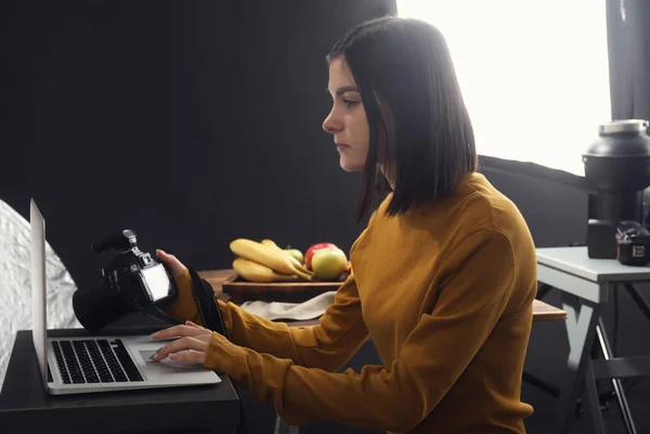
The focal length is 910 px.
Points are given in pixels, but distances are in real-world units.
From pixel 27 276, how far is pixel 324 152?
105 centimetres

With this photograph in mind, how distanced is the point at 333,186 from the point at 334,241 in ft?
0.60

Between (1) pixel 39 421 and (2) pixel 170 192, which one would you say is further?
(2) pixel 170 192

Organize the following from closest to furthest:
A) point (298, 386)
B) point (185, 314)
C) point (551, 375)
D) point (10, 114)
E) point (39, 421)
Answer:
point (39, 421) → point (298, 386) → point (185, 314) → point (10, 114) → point (551, 375)

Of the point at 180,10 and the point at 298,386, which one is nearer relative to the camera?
the point at 298,386

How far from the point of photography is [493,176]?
123 inches

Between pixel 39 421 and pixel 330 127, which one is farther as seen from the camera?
pixel 330 127

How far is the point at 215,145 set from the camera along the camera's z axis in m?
2.88

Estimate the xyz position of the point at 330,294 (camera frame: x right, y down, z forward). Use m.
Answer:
(0.01, 0.18, 2.14)

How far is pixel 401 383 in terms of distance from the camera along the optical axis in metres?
1.29

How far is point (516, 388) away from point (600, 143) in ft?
4.38

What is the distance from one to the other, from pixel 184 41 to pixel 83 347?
160 cm

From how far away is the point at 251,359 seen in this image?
4.34 feet

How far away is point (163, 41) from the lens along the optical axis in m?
2.82

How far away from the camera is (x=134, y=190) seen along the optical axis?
284 cm

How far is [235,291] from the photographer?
2.26 m

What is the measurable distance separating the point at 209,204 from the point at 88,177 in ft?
1.25

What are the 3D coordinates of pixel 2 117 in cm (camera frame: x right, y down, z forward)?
(-97, -30, 274)

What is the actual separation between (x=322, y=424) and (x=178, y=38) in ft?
4.23

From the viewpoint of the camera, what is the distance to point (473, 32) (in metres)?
3.03

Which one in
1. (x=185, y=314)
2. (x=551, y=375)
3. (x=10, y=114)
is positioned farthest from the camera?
(x=551, y=375)

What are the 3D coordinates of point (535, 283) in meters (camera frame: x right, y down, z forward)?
(0.34, 0.11, 1.47)

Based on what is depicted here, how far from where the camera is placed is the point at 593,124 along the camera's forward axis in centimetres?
316
